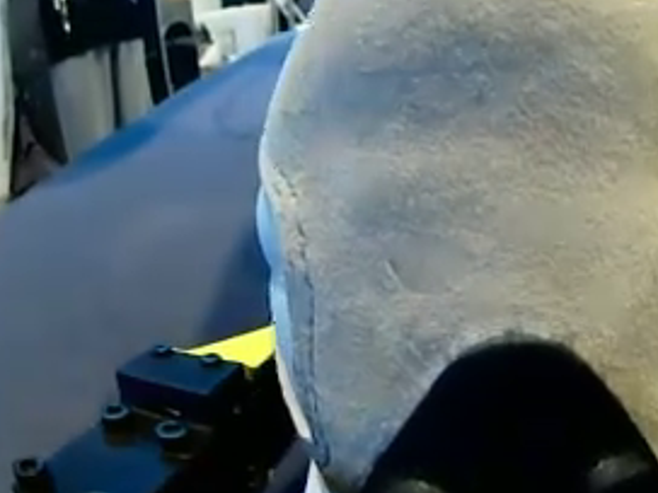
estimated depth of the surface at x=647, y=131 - 5 centimetres.
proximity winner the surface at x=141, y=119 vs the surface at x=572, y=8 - The surface at x=572, y=8.
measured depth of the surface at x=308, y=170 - 6 centimetres.
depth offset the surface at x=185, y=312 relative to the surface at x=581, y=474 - 16 centimetres.
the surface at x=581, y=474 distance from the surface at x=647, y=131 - 4 centimetres.
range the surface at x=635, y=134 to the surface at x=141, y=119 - 52 centimetres.
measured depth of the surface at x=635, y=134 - 5 centimetres.
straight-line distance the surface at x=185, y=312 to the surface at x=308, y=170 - 16 centimetres.
